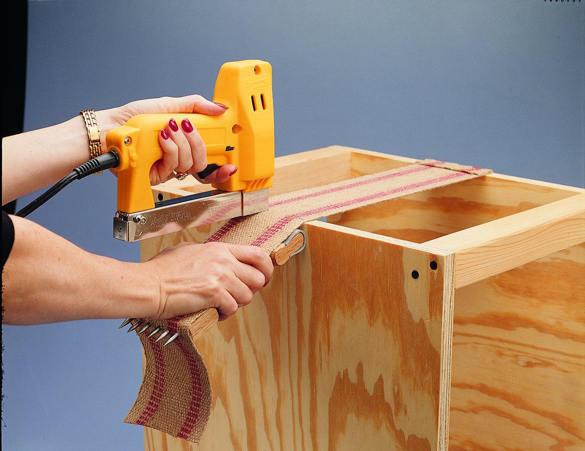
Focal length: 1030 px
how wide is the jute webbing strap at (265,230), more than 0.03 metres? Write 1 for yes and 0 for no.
1
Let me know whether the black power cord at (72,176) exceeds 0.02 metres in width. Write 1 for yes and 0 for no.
0
